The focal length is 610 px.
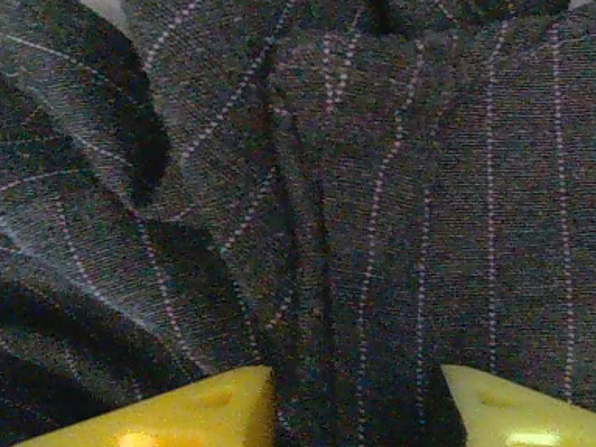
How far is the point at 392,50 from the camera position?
3.50 inches

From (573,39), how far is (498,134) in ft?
0.062

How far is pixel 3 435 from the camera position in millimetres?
122

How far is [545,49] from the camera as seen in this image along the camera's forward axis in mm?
93

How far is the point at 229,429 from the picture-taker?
2.92 inches

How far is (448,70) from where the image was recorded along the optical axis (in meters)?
0.094

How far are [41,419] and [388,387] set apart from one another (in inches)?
2.79

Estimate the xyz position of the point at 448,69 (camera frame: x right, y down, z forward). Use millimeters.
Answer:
(24, -24, 94)

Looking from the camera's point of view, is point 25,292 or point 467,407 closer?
point 467,407

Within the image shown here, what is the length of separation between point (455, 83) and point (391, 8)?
0.017 m

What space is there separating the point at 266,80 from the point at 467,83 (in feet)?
0.107

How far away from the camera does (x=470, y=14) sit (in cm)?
10.0

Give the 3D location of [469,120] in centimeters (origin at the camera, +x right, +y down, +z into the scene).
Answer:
(2.8, -1.7, 9.7)

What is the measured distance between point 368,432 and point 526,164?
0.162ft

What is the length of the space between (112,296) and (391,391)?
48 mm

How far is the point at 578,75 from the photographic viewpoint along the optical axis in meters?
0.092

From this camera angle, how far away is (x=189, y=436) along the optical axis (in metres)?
0.074

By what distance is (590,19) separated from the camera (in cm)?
9.1

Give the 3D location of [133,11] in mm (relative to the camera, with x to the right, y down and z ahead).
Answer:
(-21, -27, 79)
